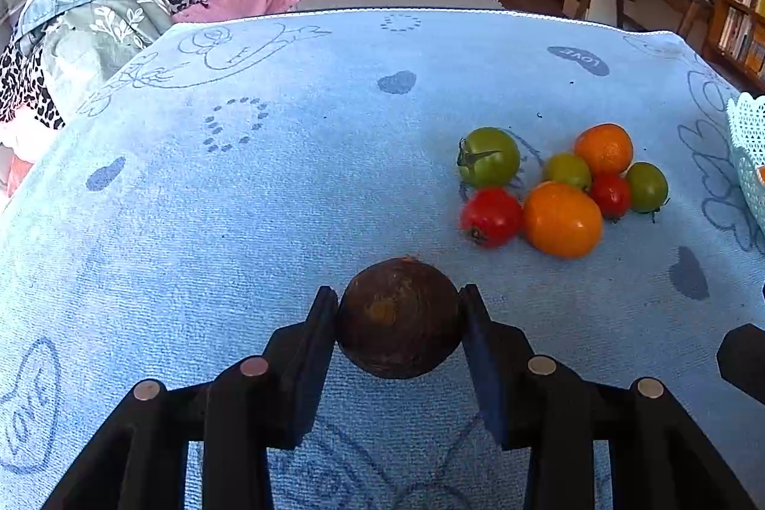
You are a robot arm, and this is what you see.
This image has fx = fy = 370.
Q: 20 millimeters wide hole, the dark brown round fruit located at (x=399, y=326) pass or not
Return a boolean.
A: False
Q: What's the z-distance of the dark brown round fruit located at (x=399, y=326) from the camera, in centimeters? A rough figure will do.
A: Close to 11 centimeters.
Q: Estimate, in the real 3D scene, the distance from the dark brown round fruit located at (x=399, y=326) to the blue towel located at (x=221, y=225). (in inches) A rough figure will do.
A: Around 5 inches, point to point.
